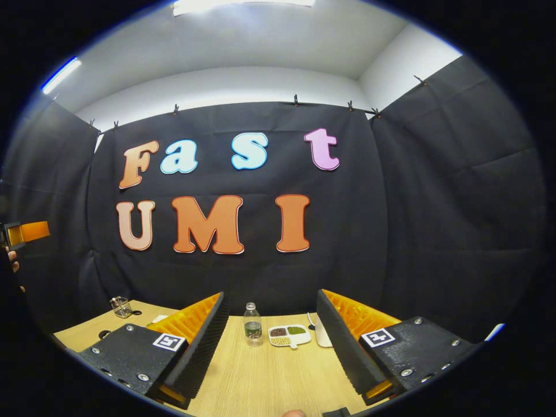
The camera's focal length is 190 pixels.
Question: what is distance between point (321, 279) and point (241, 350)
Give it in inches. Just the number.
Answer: 21.4

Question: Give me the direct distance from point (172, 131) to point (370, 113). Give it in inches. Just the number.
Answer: 55.7

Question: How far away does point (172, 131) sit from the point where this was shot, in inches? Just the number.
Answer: 34.7

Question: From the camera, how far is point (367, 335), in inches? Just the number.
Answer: 2.4

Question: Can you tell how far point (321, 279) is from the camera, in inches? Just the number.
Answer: 33.3

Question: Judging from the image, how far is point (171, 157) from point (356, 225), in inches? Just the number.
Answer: 42.3

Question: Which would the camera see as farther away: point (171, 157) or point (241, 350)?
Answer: point (171, 157)

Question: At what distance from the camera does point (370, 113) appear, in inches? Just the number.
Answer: 44.9

